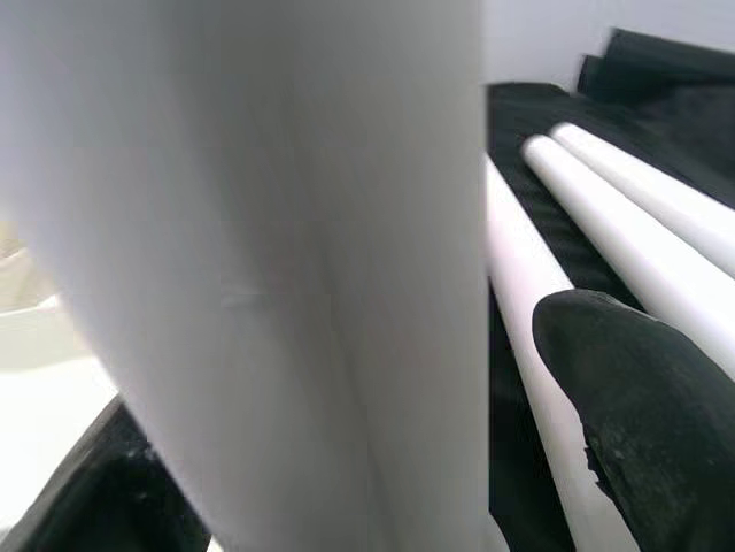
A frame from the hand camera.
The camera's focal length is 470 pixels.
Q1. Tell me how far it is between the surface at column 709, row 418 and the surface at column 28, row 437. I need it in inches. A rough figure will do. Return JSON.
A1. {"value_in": 9}

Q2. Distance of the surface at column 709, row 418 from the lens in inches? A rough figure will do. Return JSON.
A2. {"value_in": 2}

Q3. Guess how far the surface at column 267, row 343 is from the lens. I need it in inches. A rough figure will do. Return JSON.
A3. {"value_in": 2}

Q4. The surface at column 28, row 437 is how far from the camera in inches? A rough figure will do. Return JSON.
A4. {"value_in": 7}

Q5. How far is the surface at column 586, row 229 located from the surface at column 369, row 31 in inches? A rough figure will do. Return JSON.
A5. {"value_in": 10}

